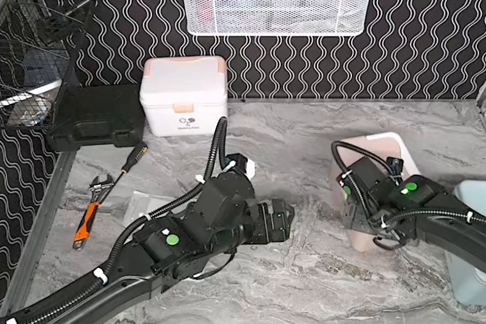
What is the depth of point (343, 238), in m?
0.952
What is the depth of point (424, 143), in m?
1.136
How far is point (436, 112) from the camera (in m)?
1.213
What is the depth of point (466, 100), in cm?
125.4
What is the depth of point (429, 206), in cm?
57.7
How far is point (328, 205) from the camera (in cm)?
101.1
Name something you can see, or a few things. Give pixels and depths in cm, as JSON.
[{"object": "black plastic tool case", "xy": [81, 119], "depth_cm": 110.6}]
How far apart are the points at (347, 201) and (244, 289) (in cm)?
29.3
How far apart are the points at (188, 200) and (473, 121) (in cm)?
93.6
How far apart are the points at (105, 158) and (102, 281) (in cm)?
67.6
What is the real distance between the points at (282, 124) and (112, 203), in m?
0.486
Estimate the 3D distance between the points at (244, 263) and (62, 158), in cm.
61.0
